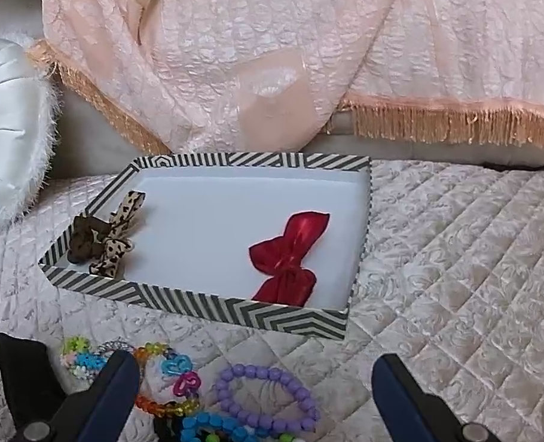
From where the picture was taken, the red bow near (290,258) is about 313 mm away.
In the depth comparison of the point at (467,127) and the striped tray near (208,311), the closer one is the striped tray near (208,311).
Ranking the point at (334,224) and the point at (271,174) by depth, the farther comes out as the point at (271,174).
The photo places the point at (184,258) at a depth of 368 mm.
